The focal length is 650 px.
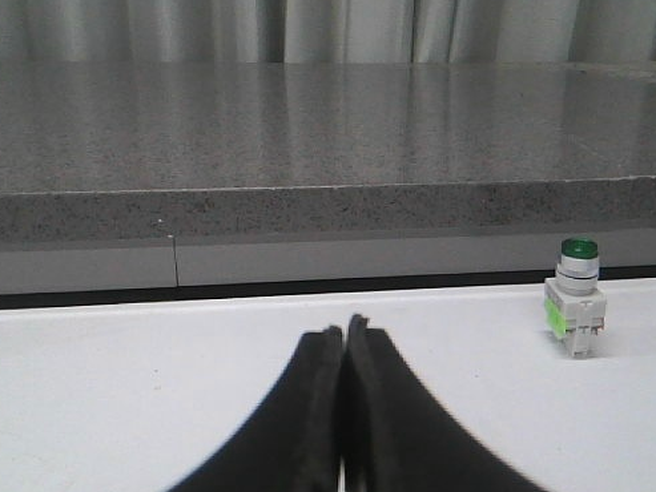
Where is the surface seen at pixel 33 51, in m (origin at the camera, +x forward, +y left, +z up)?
(1.104, 0.493, 0.327)

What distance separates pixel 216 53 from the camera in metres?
1.129

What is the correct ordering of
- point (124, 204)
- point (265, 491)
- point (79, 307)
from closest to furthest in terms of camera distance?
1. point (265, 491)
2. point (124, 204)
3. point (79, 307)

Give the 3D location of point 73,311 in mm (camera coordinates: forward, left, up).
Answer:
(520, 198, -51)

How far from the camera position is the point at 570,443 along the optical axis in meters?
0.385

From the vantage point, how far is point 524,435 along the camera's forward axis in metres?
0.392

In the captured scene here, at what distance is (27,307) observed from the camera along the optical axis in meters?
0.533

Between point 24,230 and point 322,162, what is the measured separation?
0.240 m

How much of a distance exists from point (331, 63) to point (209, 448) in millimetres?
892

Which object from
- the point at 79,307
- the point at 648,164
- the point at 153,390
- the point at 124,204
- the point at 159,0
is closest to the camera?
the point at 153,390

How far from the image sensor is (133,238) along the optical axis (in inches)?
20.10

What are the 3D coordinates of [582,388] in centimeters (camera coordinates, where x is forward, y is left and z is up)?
(43.1, -16.7, -9.4)

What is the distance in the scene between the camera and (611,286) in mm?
563

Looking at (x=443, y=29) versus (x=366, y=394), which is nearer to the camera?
(x=366, y=394)

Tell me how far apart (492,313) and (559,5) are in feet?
2.746

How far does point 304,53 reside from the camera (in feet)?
3.660

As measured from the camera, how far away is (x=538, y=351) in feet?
1.545

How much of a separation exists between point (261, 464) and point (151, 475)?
31.7 cm

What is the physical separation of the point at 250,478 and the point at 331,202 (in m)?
0.442

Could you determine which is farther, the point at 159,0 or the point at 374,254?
the point at 159,0

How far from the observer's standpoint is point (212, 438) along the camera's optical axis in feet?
1.279

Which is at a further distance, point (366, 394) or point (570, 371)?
point (570, 371)

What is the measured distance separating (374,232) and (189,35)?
0.722 m
